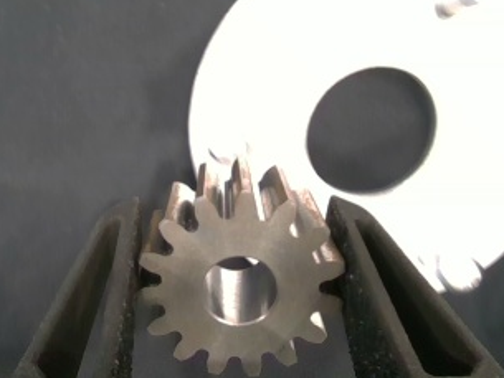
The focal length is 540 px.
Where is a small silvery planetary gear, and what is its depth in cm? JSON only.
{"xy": [238, 253], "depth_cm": 10.3}
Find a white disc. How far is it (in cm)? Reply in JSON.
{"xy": [412, 7], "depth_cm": 19.1}
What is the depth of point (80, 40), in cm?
21.6
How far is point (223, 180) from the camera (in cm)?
11.7
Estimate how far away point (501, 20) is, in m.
0.189
